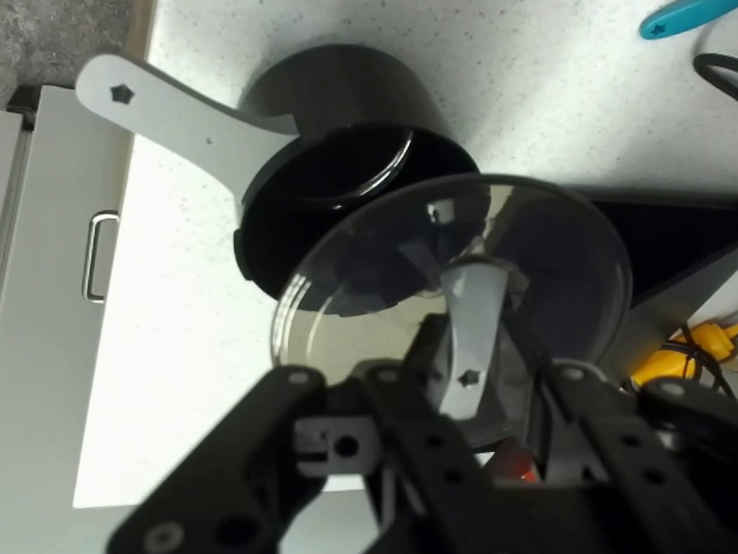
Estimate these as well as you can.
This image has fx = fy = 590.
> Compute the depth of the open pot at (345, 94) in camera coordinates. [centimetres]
23.6 centimeters.
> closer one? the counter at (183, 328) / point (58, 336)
The counter at (183, 328).
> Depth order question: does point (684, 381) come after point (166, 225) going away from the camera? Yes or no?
No.
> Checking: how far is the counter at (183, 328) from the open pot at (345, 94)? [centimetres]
22.9 centimeters.
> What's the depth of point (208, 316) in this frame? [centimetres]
39.8 centimeters.
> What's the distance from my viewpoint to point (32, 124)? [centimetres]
96.5 centimeters.
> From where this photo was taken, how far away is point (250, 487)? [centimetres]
9.5 centimeters.
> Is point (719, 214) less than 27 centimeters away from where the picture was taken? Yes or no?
No.
